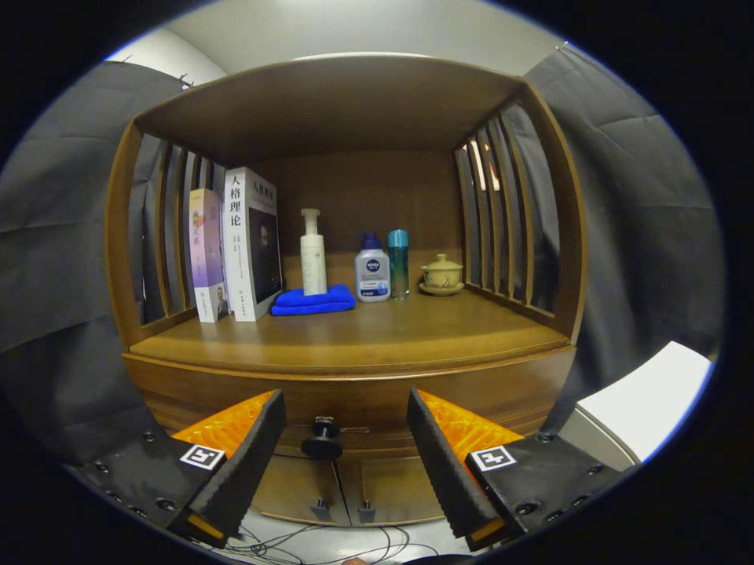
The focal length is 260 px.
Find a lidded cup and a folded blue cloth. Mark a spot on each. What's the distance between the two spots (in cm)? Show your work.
Lidded cup: at (442, 274), depth ~ 44.0 cm
Folded blue cloth: at (313, 300), depth ~ 40.2 cm
Offset across the image ~ 22.8 cm
Depth offset = 44.0 - 40.2 = 3.8 cm
Distance = sqrt(offset across the image**2 + depth offset**2) = sqrt(22.8**2 + 3.8**2) = 23.1 cm
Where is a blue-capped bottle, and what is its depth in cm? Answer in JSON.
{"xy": [371, 270], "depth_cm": 43.9}
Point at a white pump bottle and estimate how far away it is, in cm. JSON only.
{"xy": [313, 256], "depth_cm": 45.4}
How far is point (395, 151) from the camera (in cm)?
48.1
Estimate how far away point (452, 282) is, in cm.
44.1
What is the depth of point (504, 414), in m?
0.207
